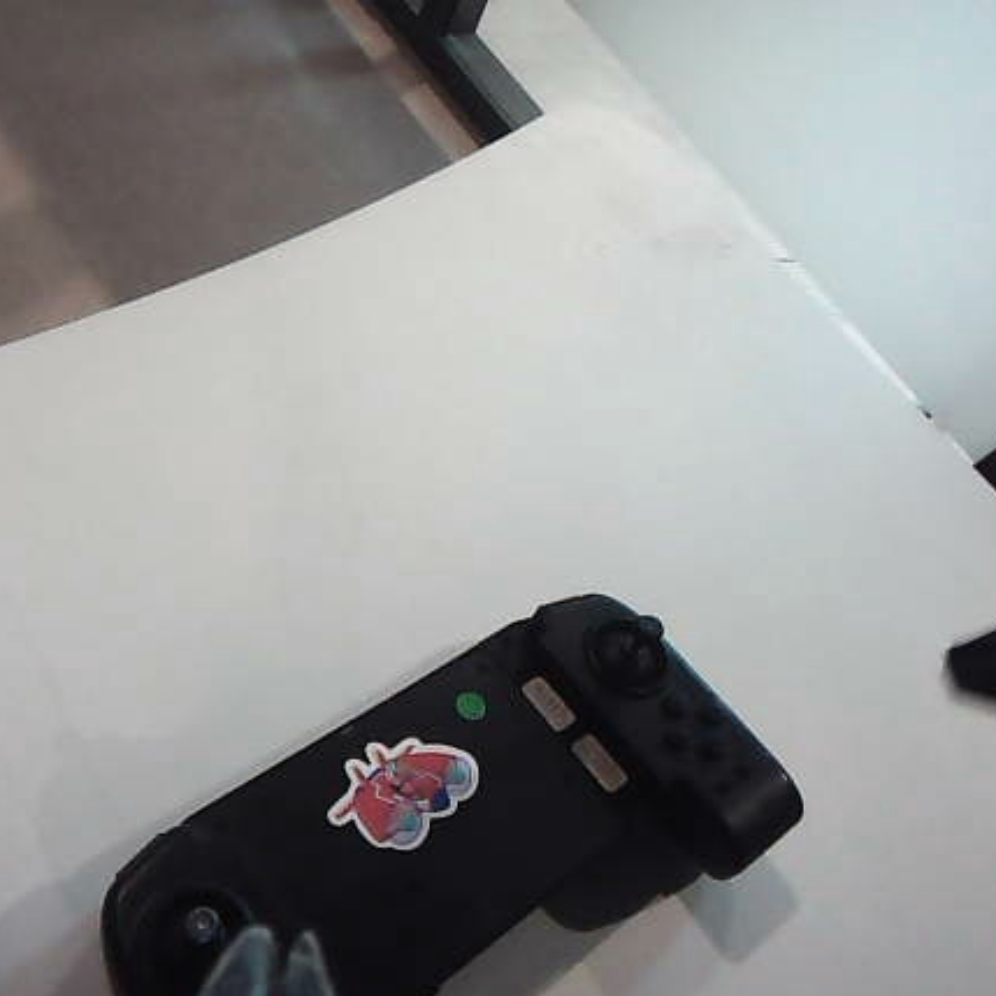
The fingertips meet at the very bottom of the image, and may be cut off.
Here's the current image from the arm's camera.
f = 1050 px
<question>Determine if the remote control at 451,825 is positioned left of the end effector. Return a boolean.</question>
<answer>false</answer>
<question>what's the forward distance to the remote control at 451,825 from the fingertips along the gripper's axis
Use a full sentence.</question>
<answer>The along-axis distance from the fingertips to the remote control at 451,825 works out to 180 mm.</answer>
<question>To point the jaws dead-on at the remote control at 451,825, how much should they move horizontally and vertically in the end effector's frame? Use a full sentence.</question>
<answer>Aligning the claw with the remote control at 451,825 in the end effector's frame takes 30 mm to the right and 150 mm down.</answer>
